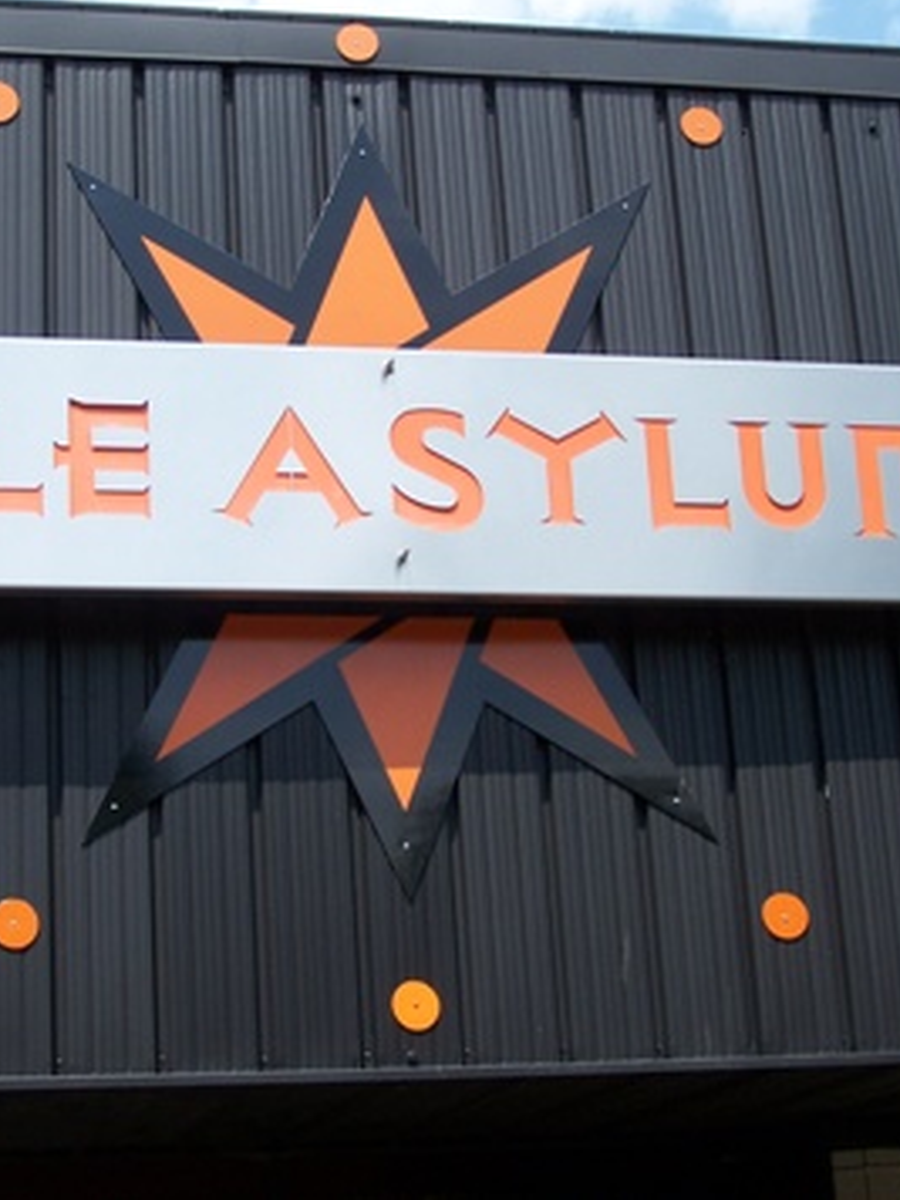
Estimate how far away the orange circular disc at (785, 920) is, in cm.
734.8
